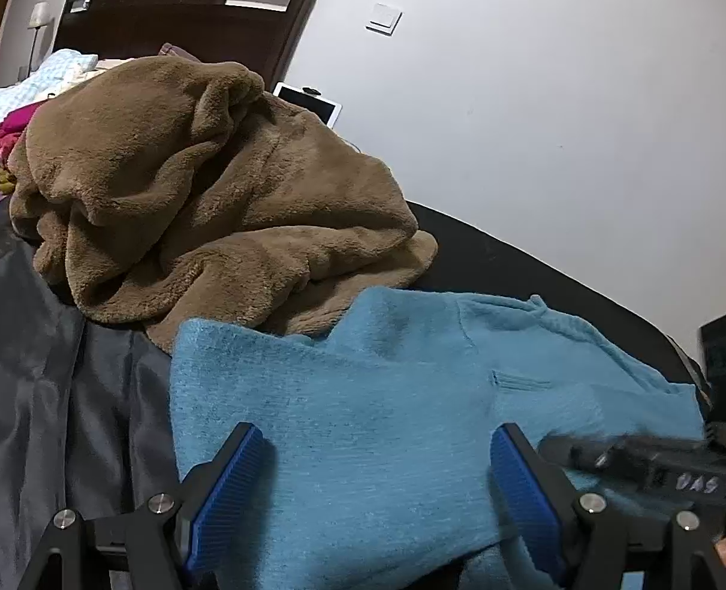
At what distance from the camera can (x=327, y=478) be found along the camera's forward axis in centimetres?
12.3

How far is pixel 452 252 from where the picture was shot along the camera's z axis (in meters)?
0.457

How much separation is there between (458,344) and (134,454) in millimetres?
225

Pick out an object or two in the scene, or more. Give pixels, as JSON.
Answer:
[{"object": "tablet", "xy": [312, 104]}, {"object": "dark headboard", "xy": [185, 11]}, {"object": "blue knit sweater", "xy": [425, 376]}]

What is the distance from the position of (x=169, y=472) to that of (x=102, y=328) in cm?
9.7

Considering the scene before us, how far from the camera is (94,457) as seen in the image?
0.117 m

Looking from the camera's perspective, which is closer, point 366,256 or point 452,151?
point 366,256

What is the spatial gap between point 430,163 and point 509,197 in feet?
0.842

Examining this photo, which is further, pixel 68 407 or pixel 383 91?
pixel 383 91

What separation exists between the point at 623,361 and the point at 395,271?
330mm

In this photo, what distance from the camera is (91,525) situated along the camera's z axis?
0.191 feet

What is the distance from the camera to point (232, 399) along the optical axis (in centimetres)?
13.2

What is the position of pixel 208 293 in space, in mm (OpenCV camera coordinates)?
(-78, -2, 174)

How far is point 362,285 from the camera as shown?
277 millimetres

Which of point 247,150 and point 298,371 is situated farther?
point 247,150

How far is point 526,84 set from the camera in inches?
33.96

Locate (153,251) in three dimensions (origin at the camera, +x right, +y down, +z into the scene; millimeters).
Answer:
(-126, -29, 196)

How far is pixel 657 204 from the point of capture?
0.851 m
